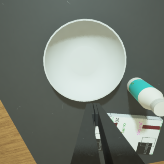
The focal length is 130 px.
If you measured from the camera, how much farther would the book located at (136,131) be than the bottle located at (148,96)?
12.3 cm.

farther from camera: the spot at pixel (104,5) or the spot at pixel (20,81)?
The spot at pixel (20,81).

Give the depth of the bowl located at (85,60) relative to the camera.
32.7 cm.

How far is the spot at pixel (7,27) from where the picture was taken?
30.7 cm.

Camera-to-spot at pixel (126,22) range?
30.3 cm.

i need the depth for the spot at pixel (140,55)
32.6 cm.

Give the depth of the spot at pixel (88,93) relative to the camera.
33.2 cm.

